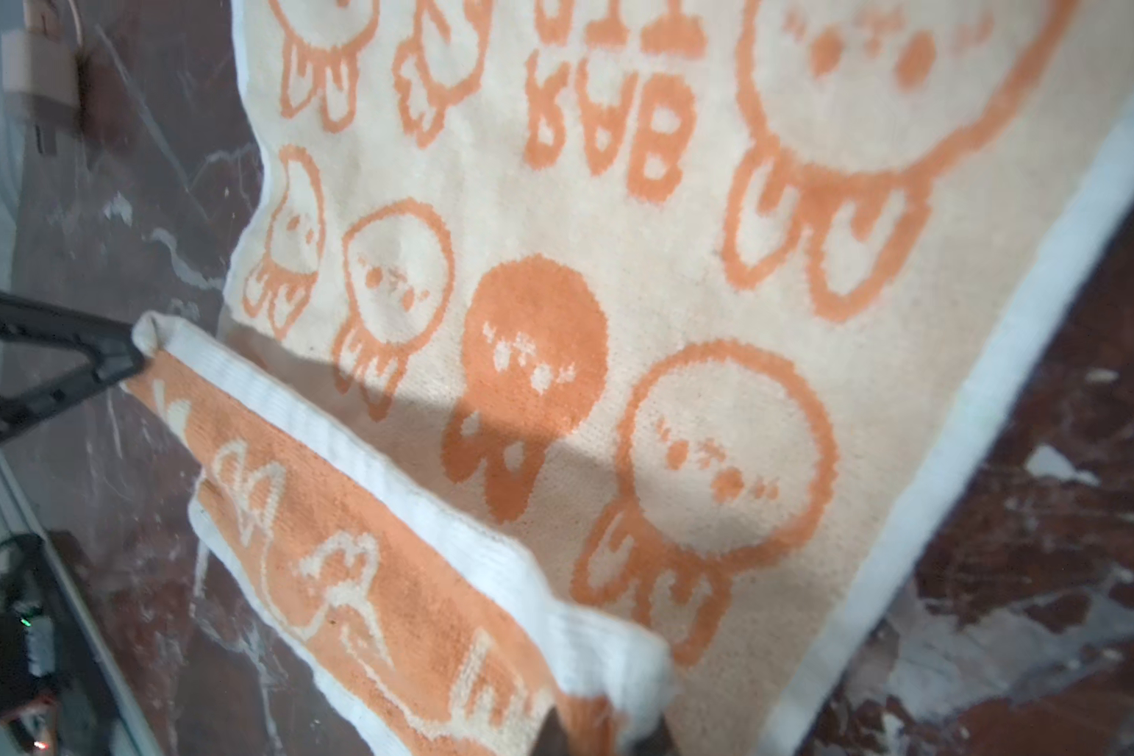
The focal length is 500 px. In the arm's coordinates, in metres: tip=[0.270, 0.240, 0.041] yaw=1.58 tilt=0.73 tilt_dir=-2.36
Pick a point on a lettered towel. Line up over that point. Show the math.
Lettered towel: pixel (667, 265)
Where the gripper would land: (651, 677)
Gap right in the picture ≈ 0.007 m
Gap up in the picture ≈ 0.089 m
Picture right, in the arm's axes = (cos(yaw), sin(yaw)) = (cos(1.58), sin(1.58)) = (-0.009, 1.000)
Picture up, in the arm's axes = (-sin(yaw), cos(yaw)) = (-1.000, -0.009)
Move = gap right × picture right + gap up × picture up = 0.007 × (-0.009, 1.000) + 0.089 × (-1.000, -0.009) = (-0.089, 0.006) m
New position = tip + move = (0.270, 0.240) + (-0.089, 0.006) = (0.181, 0.246) m
Distance to move = √((-0.089)² + 0.006²) = 0.089 m
Lined up to begin with (within 0.02 m)? 0.089 ≥ 0.02, so no
